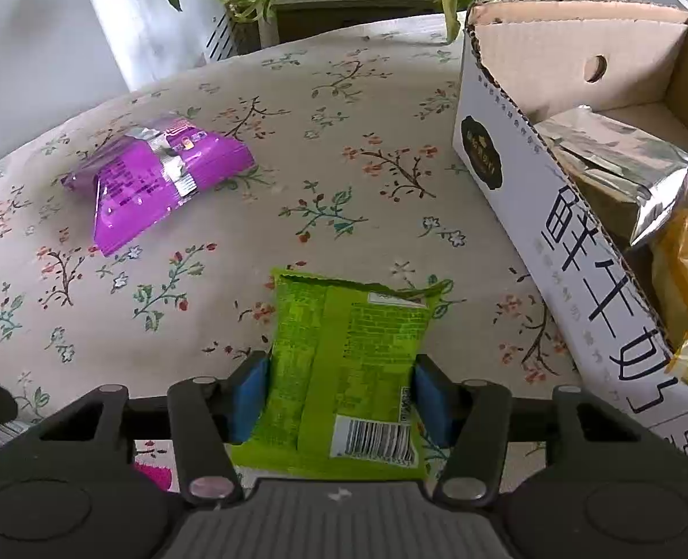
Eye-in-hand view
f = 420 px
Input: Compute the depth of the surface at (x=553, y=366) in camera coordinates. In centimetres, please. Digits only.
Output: 16
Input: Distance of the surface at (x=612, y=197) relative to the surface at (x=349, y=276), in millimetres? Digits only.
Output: 121
